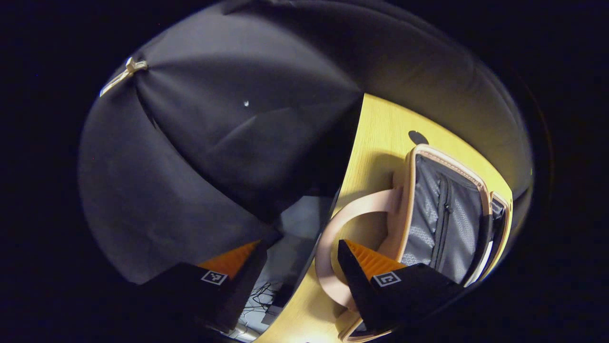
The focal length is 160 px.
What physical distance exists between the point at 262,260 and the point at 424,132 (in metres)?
0.431

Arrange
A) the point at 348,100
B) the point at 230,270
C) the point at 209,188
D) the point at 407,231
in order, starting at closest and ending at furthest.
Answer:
the point at 230,270 → the point at 407,231 → the point at 209,188 → the point at 348,100

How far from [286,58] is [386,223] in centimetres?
35.7

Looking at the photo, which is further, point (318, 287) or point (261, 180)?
point (261, 180)

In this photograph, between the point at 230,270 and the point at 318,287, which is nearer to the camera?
the point at 230,270

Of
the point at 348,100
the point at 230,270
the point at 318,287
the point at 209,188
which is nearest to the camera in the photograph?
the point at 230,270

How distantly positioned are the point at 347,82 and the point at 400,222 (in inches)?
14.15

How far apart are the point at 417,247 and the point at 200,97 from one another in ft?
1.286

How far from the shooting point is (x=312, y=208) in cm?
68.9

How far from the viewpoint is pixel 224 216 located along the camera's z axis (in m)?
0.329

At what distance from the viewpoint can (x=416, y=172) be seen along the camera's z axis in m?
0.156

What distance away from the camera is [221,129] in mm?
260

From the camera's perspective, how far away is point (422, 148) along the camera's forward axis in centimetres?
16.2

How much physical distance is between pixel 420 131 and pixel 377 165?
195 mm

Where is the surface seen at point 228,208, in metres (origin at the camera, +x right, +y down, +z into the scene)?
(-0.199, 0.097, 0.342)

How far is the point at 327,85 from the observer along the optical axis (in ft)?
0.993

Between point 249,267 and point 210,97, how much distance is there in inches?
11.26

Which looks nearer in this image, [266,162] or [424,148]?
[424,148]

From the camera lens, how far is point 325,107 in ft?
1.182

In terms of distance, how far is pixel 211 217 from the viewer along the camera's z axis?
29.0cm

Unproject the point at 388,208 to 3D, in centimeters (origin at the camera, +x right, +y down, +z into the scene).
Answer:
(9.3, 4.4, 15.7)

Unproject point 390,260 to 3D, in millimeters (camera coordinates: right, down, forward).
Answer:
(63, 74, 87)

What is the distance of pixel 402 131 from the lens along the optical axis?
11.38 inches
